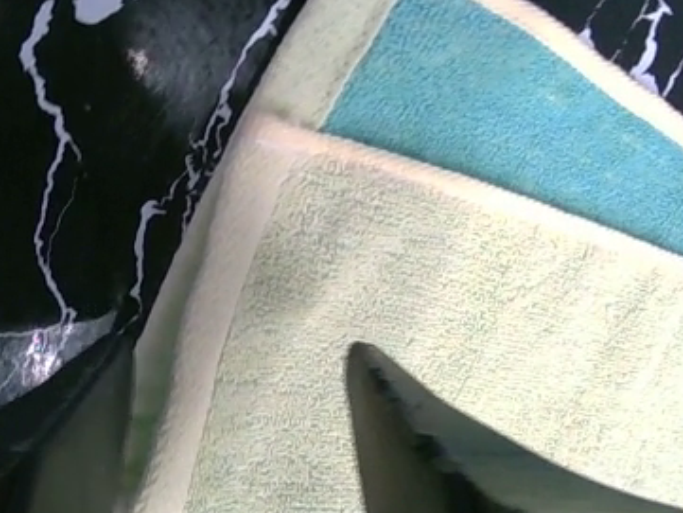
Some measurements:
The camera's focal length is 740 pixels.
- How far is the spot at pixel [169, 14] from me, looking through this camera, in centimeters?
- 13.9 cm.
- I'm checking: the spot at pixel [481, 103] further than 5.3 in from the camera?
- Yes.
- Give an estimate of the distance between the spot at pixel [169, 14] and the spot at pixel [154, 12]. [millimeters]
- Close to 3 mm.
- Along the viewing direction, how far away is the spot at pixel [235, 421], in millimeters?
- Depth: 168 mm.
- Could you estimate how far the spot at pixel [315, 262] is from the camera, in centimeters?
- I'd say 16.5 cm.
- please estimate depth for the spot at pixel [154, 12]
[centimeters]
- I'd estimate 13.8 cm.
